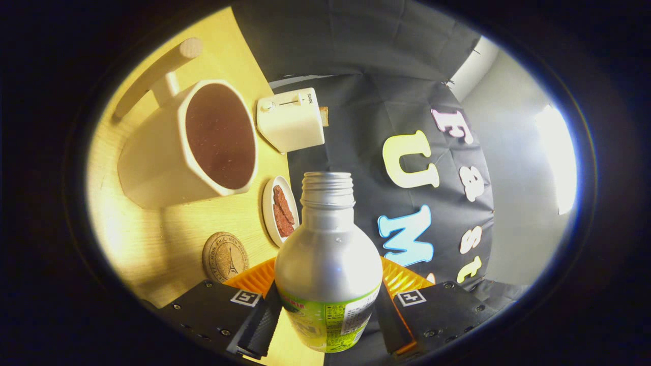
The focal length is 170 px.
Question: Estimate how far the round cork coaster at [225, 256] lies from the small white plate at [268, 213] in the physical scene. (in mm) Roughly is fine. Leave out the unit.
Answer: 148

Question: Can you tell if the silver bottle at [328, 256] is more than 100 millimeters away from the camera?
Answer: No

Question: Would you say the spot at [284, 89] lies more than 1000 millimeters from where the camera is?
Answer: No

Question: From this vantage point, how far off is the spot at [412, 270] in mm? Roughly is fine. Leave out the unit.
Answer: 673

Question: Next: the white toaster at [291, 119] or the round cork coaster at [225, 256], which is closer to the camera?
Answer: round cork coaster

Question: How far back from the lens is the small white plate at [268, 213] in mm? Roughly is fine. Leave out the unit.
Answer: 300

